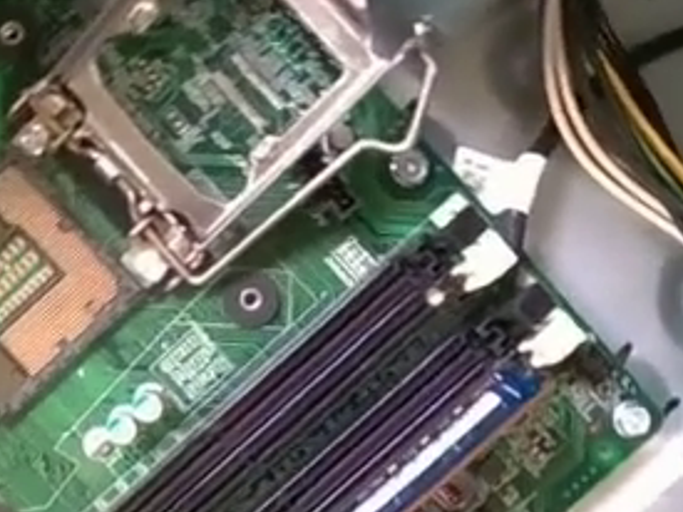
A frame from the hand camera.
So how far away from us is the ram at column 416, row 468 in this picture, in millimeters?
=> 186
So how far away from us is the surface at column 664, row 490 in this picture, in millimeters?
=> 221
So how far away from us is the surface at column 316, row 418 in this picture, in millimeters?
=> 203
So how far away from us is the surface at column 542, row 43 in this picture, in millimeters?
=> 204
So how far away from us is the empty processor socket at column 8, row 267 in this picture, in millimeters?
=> 202
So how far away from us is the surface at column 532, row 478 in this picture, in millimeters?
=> 214
